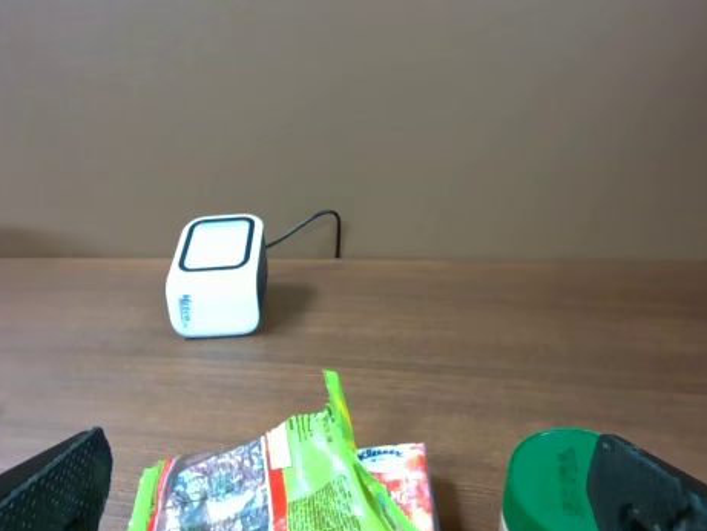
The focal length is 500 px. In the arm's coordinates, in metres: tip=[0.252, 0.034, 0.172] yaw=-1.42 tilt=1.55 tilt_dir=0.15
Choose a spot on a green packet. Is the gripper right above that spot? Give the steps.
Green packet: at (281, 496)
Spot straight below the gripper: below the image
Error right in the image ≈ -0.047 m
Error up in the image ≈ 0.120 m
Image right, in the arm's axes = (cos(yaw), sin(yaw)) = (cos(-1.42), sin(-1.42)) = (0.150, -0.989)
Image up, in the arm's axes = (-sin(yaw), cos(yaw)) = (0.989, 0.150)
Move = error right · image right + error up · image up = -0.047 · (0.150, -0.989) + 0.120 · (0.989, 0.150) = (0.112, 0.064) m
New position = tip + move = (0.252, 0.034) + (0.112, 0.064) = (0.364, 0.098) m
Distance to move = √(0.112² + 0.064²) = 0.129 m
Lined up (within 0.02 m)? 0.129 ≥ 0.02, so no
